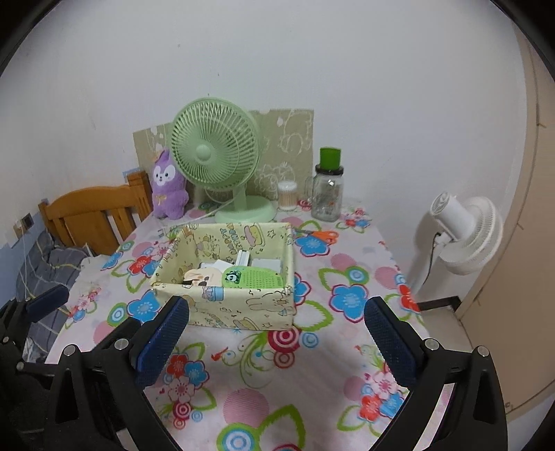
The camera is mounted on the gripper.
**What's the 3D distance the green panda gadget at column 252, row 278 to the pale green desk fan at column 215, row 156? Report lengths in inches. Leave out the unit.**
9.9

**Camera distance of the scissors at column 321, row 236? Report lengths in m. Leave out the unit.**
0.497

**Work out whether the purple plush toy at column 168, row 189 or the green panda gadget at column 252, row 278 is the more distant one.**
purple plush toy

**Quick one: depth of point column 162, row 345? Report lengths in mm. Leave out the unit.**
72

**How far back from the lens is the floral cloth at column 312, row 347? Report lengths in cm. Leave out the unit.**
27.2

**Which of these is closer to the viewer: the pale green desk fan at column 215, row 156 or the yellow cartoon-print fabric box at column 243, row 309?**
yellow cartoon-print fabric box

